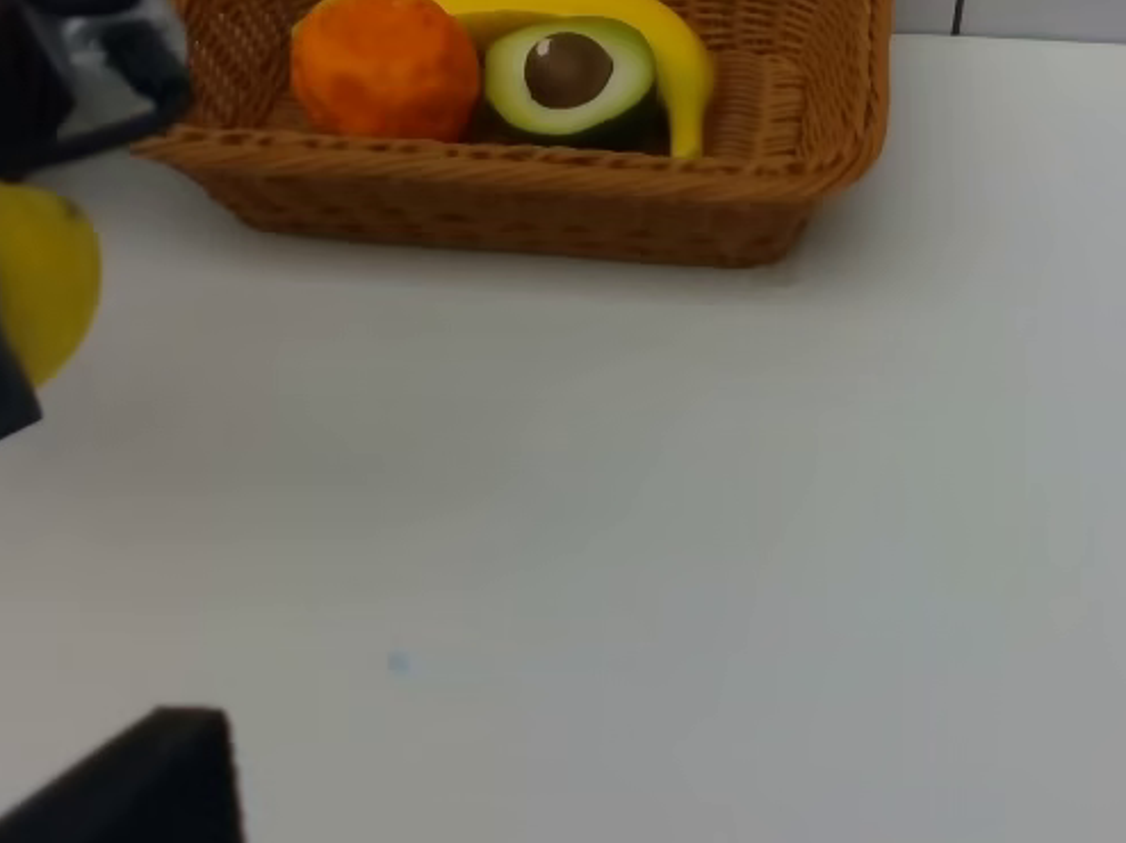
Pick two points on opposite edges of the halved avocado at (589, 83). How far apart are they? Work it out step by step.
Physical span ~ 7.2 cm
Edges: (486, 83), (655, 83)
Apparent span = 655 - 486 = 169 px
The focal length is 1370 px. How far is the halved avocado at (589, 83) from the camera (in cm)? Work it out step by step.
Distance from the camera = focal length * physical span / apparent span = 1370 * 7.2 / 169 = 58.4 cm
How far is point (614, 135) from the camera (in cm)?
55.9
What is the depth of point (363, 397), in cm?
51.4
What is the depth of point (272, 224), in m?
0.56
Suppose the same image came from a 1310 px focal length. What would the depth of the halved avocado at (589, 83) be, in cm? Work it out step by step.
Distance from the camera = focal length * physical span / apparent span = 1310 * 7.2 / 169 = 55.8 cm
